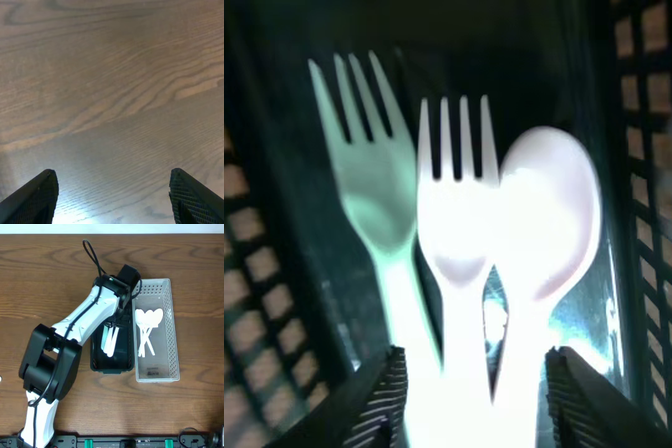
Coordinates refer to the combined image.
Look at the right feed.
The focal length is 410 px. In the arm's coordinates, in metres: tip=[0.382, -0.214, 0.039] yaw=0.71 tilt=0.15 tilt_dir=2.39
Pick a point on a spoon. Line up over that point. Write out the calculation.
Spoon: at (550, 224)
Where the gripper would land: (470, 311)
Offset right in the image ≈ 0.022 m
Offset up in the image ≈ 0.027 m
Image right, in the arm's axes = (cos(yaw), sin(yaw)) = (cos(0.71), sin(0.71)) = (0.758, 0.652)
Image up, in the arm's axes = (-sin(yaw), cos(yaw)) = (-0.652, 0.758)
Move = offset right × image right + offset up × image up = 0.022 × (0.758, 0.652) + 0.027 × (-0.652, 0.758) = (-0.001, 0.035) m
New position = tip + move = (0.382, -0.214) + (-0.001, 0.035) = (0.381, -0.179) m
Length of the move = √((-0.001)² + 0.035²) = 0.035 m
Lined up to begin with (within 0.02 m)? 0.035 ≥ 0.02, so no
